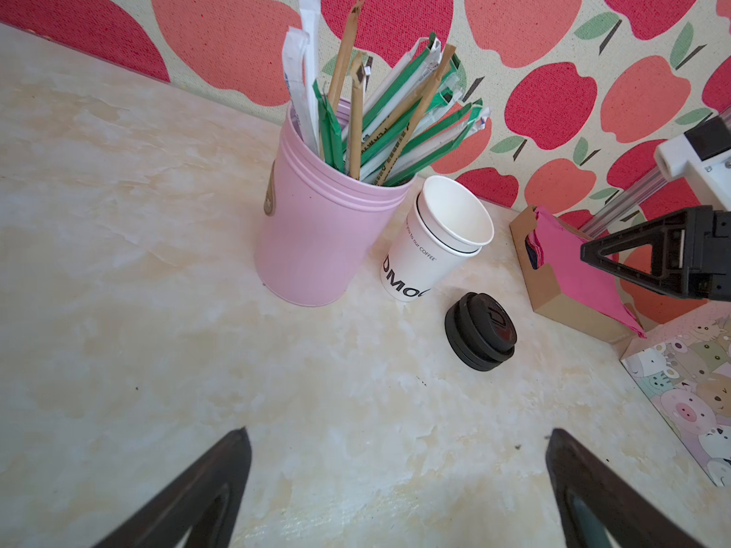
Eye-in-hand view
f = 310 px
Prompt: Would the fingertips undershoot the white paper cup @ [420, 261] if the gripper advanced 480 millimetres? Answer yes or no.
Response: no

Prompt: Using the wrist camera's axes, express the position of the black lid @ [475, 316] relative to the white paper cup @ [420, 261] as left/right, up/down and forward/back distances. Measure in millimetres.
Response: 70 to the right, 61 down and 48 forward

